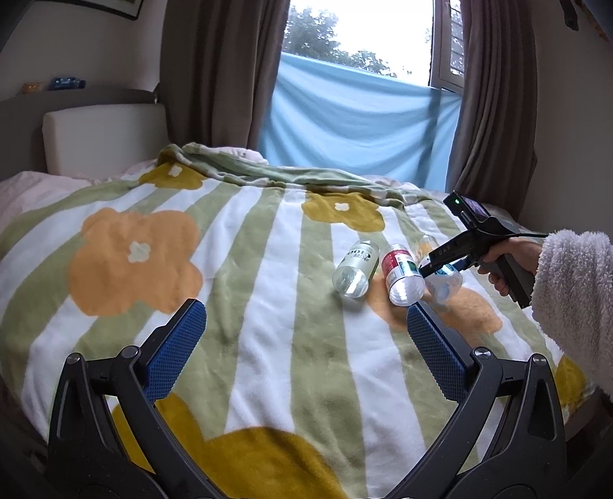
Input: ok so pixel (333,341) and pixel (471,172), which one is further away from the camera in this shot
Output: Pixel (471,172), by depth.
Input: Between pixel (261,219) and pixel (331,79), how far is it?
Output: Around 91 centimeters.
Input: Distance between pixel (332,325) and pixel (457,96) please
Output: Estimated: 143 centimeters.
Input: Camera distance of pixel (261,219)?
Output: The camera is 59 centimeters from pixel (261,219).
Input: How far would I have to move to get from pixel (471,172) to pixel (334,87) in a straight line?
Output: Around 86 centimeters.
